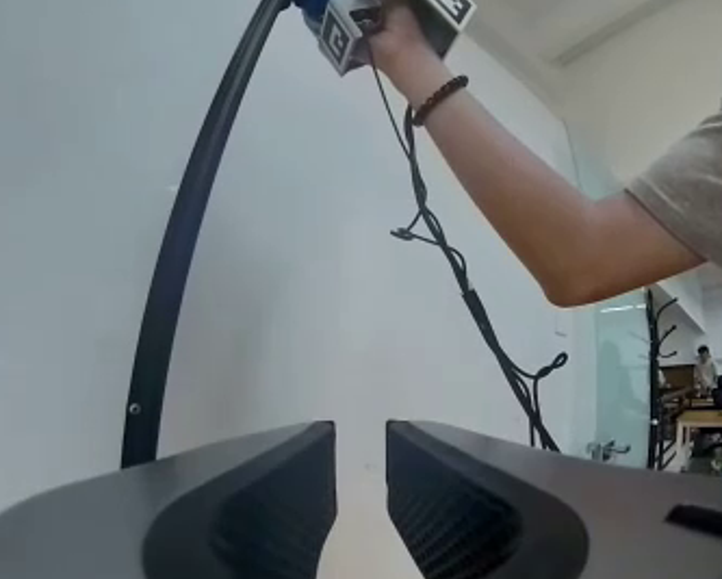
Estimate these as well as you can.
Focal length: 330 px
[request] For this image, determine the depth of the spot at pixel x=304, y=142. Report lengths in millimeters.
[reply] 639 millimeters from the camera.
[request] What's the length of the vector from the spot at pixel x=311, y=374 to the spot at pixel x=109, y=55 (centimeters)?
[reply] Somewhere around 71.9 centimeters.
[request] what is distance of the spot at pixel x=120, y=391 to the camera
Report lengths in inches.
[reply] Roughly 16.7 inches.
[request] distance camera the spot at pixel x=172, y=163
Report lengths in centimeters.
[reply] The depth is 50.0 centimeters.
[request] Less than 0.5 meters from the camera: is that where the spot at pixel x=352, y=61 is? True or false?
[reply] true
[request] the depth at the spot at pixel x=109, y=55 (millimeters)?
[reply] 442 millimeters, roughly.
